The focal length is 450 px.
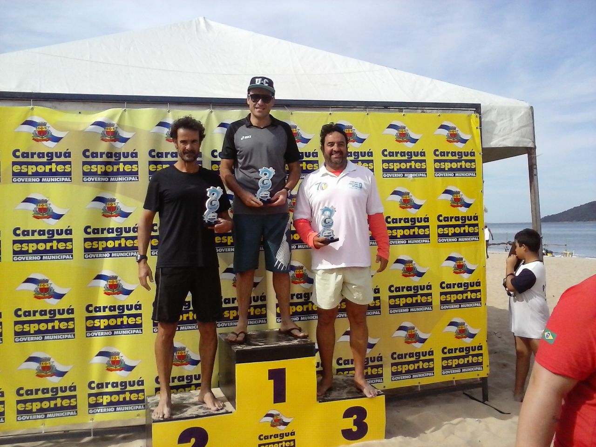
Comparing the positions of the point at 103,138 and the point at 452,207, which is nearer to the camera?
the point at 103,138

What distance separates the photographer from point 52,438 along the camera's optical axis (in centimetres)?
319

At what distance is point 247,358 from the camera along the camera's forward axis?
113 inches

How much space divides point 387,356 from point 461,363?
0.72m

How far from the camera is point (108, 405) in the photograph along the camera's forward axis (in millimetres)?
3307

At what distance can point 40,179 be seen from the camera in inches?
128

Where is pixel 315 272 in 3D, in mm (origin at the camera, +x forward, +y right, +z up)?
(3244, 127, -357)

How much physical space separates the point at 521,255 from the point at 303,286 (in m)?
1.91

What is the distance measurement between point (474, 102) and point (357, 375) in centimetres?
287

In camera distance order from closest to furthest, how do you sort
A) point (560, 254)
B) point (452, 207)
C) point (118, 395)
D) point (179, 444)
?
point (179, 444), point (118, 395), point (452, 207), point (560, 254)

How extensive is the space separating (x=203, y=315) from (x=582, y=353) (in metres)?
2.35

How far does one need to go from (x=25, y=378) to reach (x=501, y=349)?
4.84 m

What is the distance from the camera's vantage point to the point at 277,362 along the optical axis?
115 inches

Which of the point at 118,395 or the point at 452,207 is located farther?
the point at 452,207

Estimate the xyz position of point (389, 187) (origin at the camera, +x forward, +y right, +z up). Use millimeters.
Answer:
(3850, 788, 307)

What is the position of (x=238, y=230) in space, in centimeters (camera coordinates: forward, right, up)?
(325, -43, -5)

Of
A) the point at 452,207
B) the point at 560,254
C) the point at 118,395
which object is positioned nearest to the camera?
the point at 118,395

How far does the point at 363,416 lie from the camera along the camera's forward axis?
3.09 m

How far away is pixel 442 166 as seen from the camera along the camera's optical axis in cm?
398

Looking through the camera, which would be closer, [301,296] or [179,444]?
[179,444]

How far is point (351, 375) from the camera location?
11.9ft

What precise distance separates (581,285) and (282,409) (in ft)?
7.53

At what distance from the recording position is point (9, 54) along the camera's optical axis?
415 centimetres
